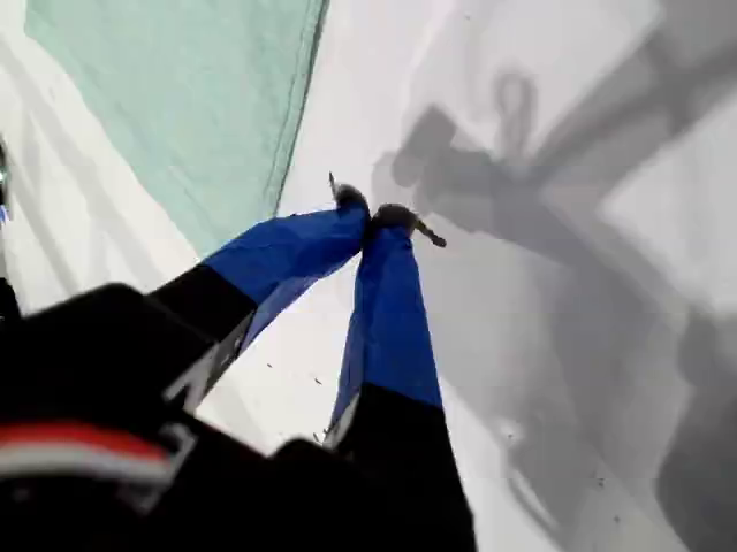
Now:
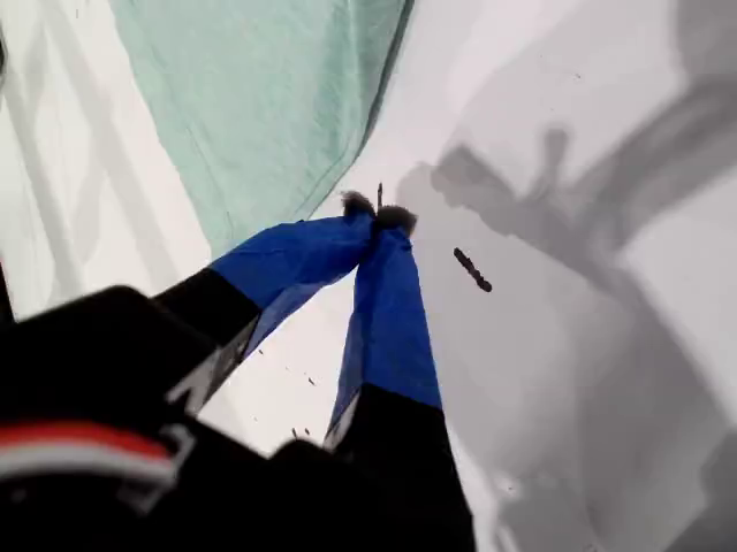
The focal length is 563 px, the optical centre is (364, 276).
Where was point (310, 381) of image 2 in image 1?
[316, 381]
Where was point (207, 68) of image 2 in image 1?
[163, 107]
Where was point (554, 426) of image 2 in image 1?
[533, 357]
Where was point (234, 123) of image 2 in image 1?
[195, 151]
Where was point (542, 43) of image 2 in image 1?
out of view
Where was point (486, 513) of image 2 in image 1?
[497, 465]
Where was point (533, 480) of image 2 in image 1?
[529, 418]
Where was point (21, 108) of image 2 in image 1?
[27, 196]
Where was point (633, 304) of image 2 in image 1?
[571, 212]
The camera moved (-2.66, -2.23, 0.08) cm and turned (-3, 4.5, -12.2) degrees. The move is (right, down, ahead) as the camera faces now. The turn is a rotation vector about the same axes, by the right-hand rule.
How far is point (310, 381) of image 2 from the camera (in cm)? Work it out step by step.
Same point in image 1: (316, 381)
Lens distortion: small
Without the rotation = (316, 381) rotated by (3, -4.5, 12.2) degrees = (254, 335)
Parallax in x = 254 - 310 = -56 px
Pixels from centre = 254 - 364 = -110 px
Depth = (focal length * move right - pixels from centre * move ahead) / parallax = (563 * (-2.66) - (-110) * 0.08) / (-56) = (-1497.58 - (-8.8)) / (-56) = -1488.78 / (-56) = 26.6 cm
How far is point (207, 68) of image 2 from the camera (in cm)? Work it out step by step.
Same point in image 1: (163, 107)
Lens distortion: small
Without the rotation = (163, 107) rotated by (3, -4.5, 12.2) degrees = (154, 23)
Parallax in x = 154 - 207 = -53 px
Pixels from centre = 154 - 364 = -210 px
Depth = (focal length * move right - pixels from centre * move ahead) / parallax = (563 * (-2.66) - (-210) * 0.08) / (-53) = (-1497.58 - (-16.8)) / (-53) = -1480.78 / (-53) = 27.9 cm
